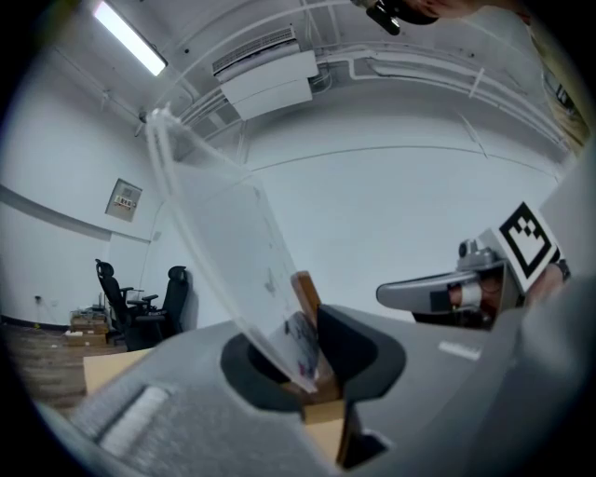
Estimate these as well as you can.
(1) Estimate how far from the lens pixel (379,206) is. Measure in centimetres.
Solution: Close to 85.2 cm.
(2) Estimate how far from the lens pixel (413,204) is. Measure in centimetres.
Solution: Close to 78.4 cm.
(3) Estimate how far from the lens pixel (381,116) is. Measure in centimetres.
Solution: Close to 102.4 cm.
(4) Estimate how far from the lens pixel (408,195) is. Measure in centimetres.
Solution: Close to 80.5 cm.
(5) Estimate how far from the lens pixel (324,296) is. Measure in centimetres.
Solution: Close to 82.6 cm.
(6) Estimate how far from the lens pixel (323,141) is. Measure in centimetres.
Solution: Close to 112.6 cm.
